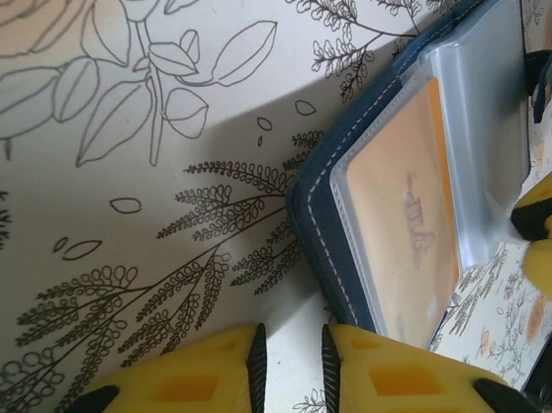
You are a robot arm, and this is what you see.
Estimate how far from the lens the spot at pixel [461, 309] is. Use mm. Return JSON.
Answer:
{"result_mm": 184}
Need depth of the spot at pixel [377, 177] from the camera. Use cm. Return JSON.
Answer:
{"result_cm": 9.5}
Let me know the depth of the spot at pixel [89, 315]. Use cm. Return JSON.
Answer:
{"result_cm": 6.9}
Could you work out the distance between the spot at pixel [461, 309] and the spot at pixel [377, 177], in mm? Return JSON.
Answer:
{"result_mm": 124}
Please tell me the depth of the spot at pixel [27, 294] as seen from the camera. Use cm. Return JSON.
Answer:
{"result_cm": 6.2}
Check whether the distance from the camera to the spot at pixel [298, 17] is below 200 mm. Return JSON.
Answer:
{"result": true}
